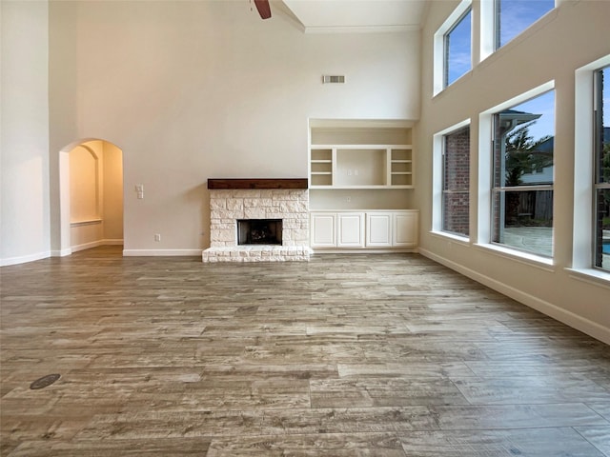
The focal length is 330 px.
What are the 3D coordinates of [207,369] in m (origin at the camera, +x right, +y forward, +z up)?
(-0.63, 2.09, -0.91)

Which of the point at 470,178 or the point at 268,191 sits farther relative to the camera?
the point at 268,191

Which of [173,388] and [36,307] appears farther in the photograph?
[36,307]

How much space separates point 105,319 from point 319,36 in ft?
20.2

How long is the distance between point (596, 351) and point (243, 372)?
247 cm

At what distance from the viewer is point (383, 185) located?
7.10 meters

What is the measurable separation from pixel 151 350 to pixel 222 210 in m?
4.18

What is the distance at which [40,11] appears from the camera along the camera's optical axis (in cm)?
609

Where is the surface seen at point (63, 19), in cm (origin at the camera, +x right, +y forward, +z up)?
(-465, 626, 402)

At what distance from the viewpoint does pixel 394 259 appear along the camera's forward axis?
602cm

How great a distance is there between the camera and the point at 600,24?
2.56 metres

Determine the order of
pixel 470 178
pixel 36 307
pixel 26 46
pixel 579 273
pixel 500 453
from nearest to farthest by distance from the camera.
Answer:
pixel 500 453 < pixel 579 273 < pixel 36 307 < pixel 470 178 < pixel 26 46

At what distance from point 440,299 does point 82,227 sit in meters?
7.59

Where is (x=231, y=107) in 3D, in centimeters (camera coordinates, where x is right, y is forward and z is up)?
(-146, 642, 239)

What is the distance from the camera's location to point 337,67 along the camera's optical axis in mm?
6453

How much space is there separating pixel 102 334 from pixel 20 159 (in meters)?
5.17

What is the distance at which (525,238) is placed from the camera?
12.4 ft

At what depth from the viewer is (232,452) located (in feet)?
4.58

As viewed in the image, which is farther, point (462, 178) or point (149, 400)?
point (462, 178)

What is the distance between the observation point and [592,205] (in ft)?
9.27

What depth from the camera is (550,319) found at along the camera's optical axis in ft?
9.77

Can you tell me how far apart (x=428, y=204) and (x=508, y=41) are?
9.62ft

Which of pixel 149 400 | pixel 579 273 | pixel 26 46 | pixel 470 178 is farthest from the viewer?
pixel 26 46
